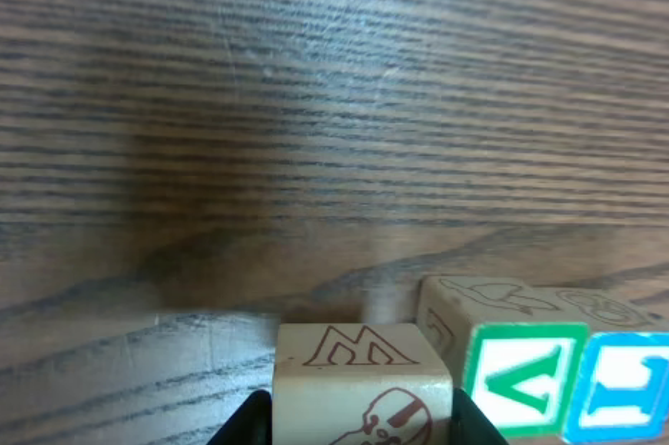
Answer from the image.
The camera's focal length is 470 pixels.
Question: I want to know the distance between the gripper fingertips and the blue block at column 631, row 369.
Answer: 0.070 meters

